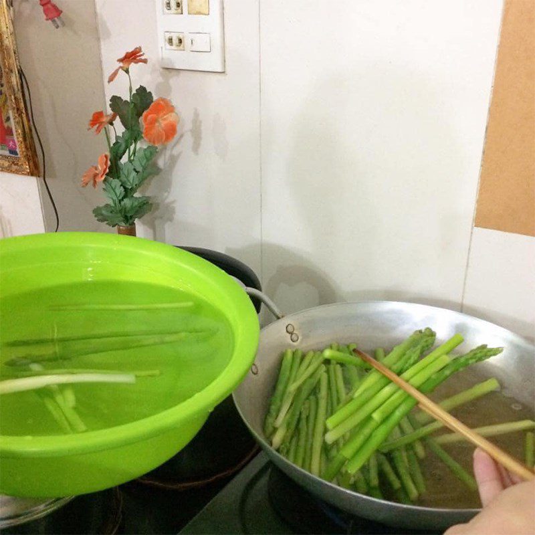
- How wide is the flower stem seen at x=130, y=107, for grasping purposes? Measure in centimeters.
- Something like 0.4 centimeters.
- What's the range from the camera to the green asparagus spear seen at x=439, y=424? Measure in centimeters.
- 89.7 centimeters or so.
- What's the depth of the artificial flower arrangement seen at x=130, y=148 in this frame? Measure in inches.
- That's 47.2 inches.
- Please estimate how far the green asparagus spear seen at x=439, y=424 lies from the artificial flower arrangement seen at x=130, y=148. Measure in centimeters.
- Around 60.2 centimeters, point to point.
